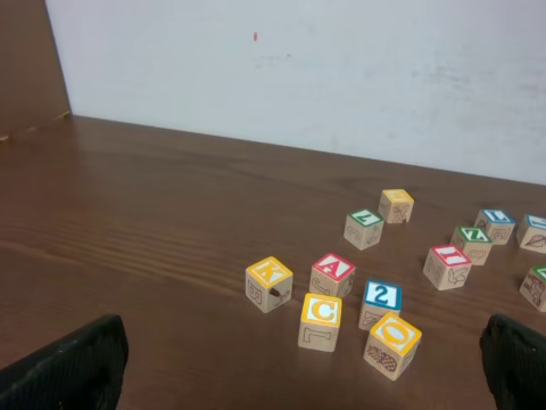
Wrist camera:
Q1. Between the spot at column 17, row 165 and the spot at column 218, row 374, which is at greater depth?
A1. the spot at column 17, row 165

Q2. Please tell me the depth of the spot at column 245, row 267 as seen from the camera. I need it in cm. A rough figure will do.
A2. around 37 centimetres

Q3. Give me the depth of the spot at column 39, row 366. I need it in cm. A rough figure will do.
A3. around 7 centimetres

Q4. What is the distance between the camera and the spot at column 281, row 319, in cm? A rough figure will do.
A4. around 31 centimetres

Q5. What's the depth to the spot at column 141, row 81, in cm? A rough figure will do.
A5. around 65 centimetres

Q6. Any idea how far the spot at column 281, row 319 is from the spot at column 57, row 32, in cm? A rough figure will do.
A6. around 63 centimetres

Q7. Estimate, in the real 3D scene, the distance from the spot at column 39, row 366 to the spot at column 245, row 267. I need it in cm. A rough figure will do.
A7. around 30 centimetres

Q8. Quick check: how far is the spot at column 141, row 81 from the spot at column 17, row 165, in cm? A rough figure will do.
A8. around 23 centimetres

